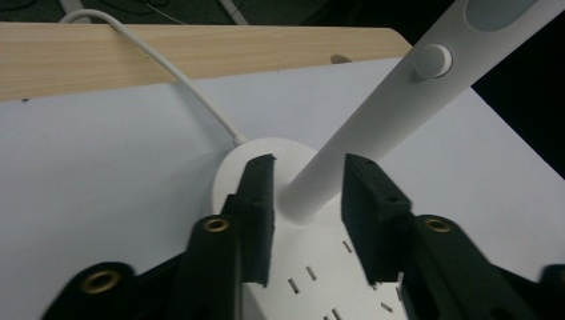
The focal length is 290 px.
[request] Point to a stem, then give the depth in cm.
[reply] (333,160), 11.1 centimeters
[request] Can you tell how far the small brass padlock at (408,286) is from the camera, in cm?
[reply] Not in this picture
